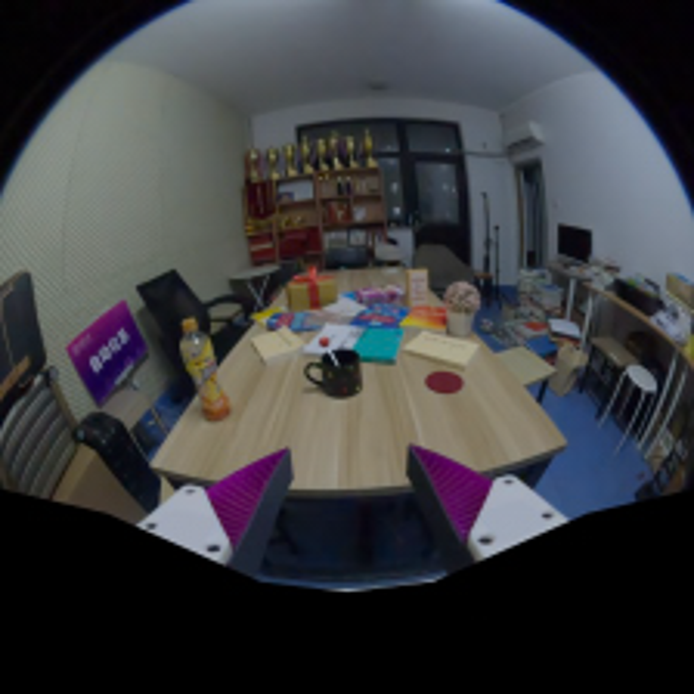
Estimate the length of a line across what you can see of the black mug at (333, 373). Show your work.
Real size ≈ 7.7 cm
Edges: (333, 360), (333, 395)
Size in pixels = 395 - 360 = 35 px
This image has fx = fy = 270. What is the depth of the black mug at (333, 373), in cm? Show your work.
Distance = focal length × real size / size in pixels = 270 × 7.7 / 35 = 59.4 cm
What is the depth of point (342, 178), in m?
2.963
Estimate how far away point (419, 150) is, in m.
2.933
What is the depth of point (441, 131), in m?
2.761
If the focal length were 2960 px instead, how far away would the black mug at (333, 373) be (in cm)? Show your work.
Distance = focal length × real size / size in pixels = 2960 × 7.7 / 35 = 651.2 cm
